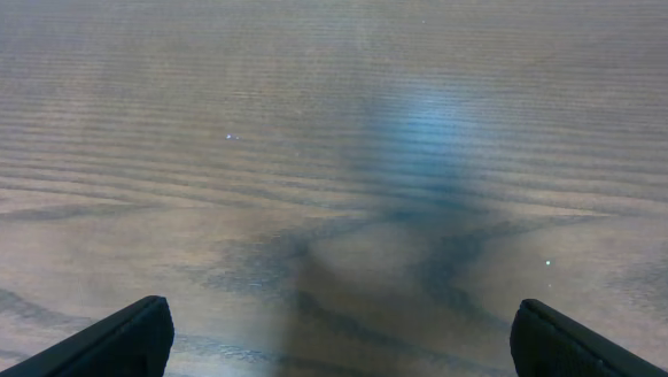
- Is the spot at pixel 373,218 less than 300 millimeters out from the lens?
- Yes.
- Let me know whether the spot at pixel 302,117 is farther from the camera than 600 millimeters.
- No.
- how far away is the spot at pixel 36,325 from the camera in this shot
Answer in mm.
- ~195 millimeters.
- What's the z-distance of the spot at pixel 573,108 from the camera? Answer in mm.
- ~230 millimeters.
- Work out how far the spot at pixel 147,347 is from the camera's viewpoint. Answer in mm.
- ~87 millimeters.
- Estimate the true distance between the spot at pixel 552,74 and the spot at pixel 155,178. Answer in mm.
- ~262 millimeters.
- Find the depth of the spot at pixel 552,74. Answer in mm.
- ~241 millimeters.
